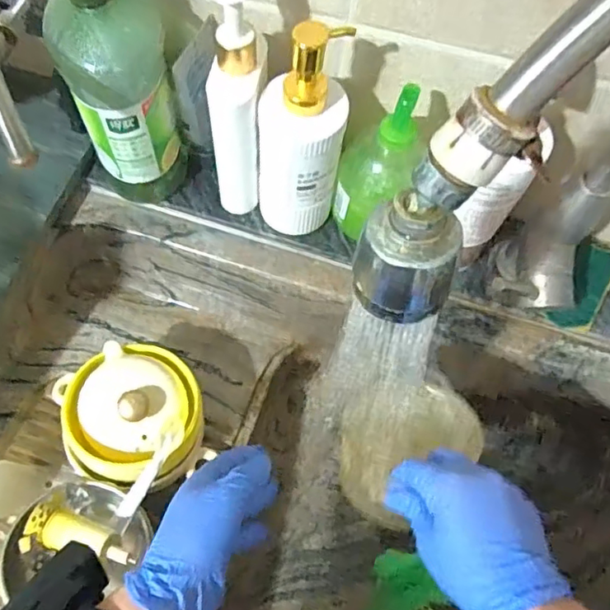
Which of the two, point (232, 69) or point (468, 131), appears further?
point (232, 69)

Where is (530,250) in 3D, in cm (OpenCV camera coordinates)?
(19.2, -4.6, 52.0)

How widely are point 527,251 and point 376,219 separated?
0.951 feet

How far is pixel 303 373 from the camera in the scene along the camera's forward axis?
68.0cm

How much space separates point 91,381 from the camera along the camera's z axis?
1.757 ft

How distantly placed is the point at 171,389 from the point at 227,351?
119 mm

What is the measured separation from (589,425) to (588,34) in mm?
580

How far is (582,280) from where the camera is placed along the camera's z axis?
58.4 cm

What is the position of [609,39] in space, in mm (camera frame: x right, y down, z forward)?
(103, -91, 212)

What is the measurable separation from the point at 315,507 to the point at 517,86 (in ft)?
1.856

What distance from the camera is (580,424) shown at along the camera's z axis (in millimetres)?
697

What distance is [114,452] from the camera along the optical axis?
511mm

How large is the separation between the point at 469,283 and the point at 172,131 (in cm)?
32.5

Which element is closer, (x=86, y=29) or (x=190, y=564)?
(x=190, y=564)

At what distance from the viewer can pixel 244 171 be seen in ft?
1.795

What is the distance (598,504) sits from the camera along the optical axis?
674mm

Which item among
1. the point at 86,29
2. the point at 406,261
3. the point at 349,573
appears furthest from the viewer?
the point at 349,573

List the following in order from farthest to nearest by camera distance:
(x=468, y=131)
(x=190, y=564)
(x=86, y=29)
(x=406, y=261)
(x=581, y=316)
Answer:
(x=581, y=316) → (x=86, y=29) → (x=190, y=564) → (x=406, y=261) → (x=468, y=131)

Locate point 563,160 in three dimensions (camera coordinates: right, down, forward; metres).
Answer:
(0.219, -0.123, 0.523)

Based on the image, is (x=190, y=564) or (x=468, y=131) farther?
(x=190, y=564)

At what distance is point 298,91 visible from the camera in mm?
454

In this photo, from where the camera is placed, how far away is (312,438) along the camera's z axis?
27.07 inches

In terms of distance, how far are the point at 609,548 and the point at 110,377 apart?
1.852 feet
